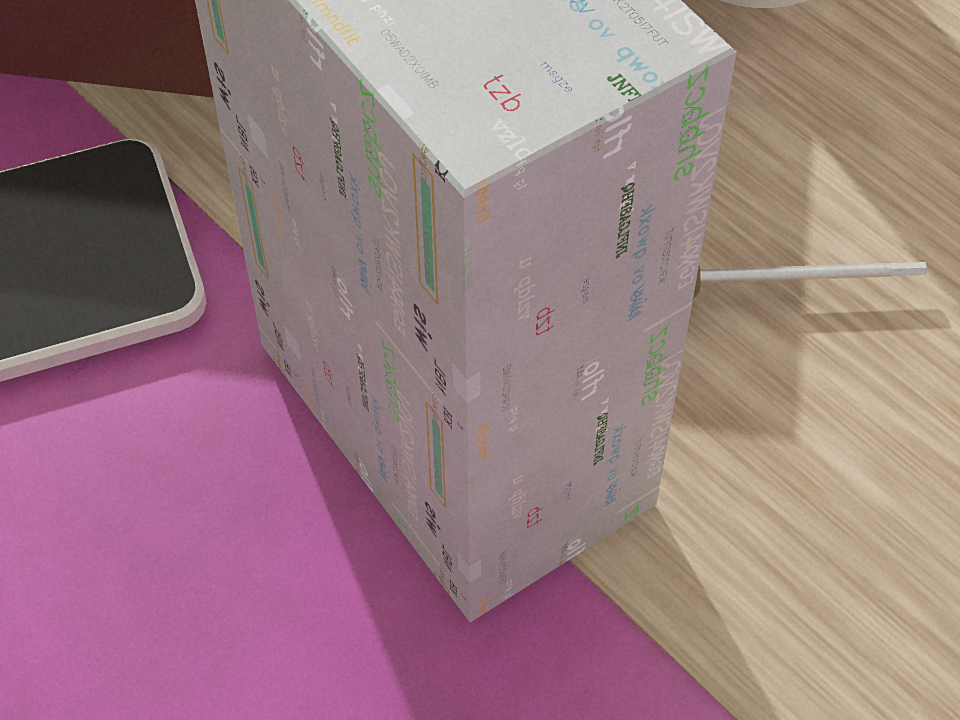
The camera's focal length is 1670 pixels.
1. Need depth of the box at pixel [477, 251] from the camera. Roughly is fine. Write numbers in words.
two hundred eighty-six millimetres
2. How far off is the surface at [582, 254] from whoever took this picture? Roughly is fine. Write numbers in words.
three hundred eight millimetres
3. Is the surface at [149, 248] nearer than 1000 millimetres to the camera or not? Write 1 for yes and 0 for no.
1
